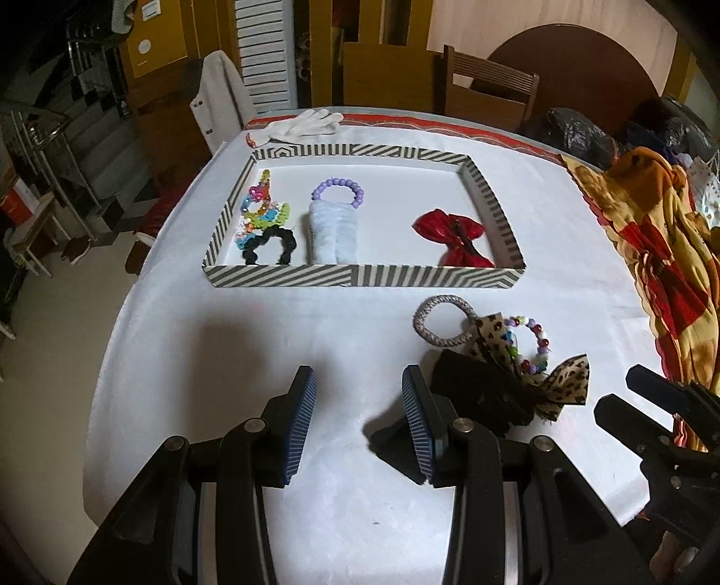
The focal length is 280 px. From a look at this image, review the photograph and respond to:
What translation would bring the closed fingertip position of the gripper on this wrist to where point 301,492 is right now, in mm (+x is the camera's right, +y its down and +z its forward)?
(-46, 114, 45)

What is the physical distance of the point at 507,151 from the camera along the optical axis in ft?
1.542

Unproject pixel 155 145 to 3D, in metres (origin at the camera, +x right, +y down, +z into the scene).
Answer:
(-0.785, -0.602, 0.709)

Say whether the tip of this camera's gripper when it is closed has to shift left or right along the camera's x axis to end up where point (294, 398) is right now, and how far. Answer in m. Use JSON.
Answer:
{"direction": "left", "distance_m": 0.023}

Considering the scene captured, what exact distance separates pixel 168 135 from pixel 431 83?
990 millimetres

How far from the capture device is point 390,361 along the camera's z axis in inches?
9.25

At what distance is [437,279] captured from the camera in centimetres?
25.9

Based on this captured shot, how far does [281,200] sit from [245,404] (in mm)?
253

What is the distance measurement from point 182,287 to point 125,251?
166.7 cm

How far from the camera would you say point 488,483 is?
51 mm

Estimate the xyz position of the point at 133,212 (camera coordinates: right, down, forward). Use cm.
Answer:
(-167.4, -66.2, 144.5)

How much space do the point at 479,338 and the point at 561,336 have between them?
0.403ft

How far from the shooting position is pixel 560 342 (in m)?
0.250

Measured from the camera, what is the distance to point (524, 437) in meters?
0.200

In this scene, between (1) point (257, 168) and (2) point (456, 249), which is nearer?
(2) point (456, 249)

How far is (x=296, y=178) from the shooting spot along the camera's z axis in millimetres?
359

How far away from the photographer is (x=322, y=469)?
18.7 cm

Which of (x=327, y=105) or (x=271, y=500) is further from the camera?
(x=327, y=105)

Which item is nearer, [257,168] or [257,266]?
[257,266]

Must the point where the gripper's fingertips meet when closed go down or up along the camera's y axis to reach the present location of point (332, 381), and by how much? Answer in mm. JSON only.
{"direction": "down", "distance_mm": 32}

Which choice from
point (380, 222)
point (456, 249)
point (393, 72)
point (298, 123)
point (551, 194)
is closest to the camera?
point (456, 249)

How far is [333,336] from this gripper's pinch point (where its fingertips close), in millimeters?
116

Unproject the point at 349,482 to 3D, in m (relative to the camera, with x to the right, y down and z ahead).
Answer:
(-0.009, 0.140, 0.183)

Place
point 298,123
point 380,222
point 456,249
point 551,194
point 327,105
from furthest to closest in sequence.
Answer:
point 327,105 > point 298,123 > point 551,194 > point 380,222 > point 456,249

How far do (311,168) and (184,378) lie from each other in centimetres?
32.7

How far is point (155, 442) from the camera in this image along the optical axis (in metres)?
0.179

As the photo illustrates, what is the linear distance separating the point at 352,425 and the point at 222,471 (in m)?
0.164
